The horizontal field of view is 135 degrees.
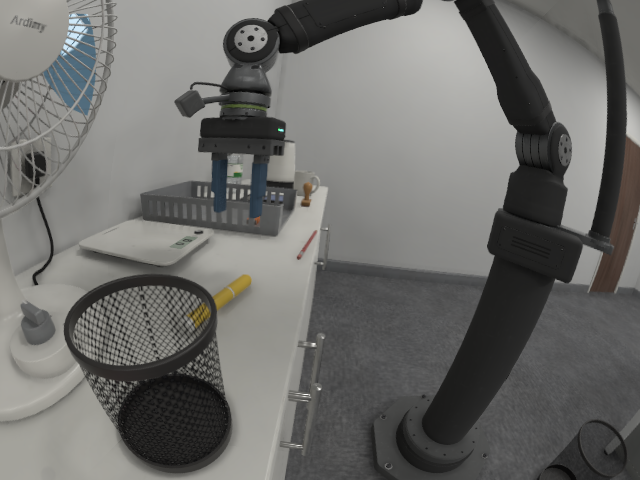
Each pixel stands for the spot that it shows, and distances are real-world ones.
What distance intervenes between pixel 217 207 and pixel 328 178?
65.03 inches

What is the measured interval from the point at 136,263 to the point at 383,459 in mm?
892

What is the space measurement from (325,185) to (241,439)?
190.5cm

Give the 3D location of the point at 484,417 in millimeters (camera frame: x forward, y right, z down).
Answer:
(837, 708, 764)

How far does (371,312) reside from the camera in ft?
5.367

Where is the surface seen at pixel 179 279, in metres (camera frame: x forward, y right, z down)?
(0.144, -0.083, 0.023)

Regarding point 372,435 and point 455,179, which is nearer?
point 372,435

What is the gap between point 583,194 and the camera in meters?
1.797

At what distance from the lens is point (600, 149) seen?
1.624 meters

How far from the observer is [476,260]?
6.824 feet

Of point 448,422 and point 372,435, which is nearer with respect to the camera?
point 448,422

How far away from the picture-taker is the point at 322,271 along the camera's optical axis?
84.46 inches

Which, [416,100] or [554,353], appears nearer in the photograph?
[554,353]

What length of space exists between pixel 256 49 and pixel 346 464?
1.071m

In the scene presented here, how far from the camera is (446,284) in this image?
2.127 meters

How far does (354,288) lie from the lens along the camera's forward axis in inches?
75.78

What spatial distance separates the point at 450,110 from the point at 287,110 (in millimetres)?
1228

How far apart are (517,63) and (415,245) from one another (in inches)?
71.84

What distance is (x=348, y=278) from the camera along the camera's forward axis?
207.4 centimetres

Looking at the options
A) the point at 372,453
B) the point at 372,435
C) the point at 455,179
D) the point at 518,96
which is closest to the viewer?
the point at 518,96

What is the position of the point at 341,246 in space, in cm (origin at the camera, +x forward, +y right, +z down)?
(210.6, 16.8, 5.1)

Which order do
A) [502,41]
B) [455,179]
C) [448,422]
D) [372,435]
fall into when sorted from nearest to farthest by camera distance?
[502,41]
[448,422]
[372,435]
[455,179]

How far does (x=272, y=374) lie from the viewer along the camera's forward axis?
0.669 ft
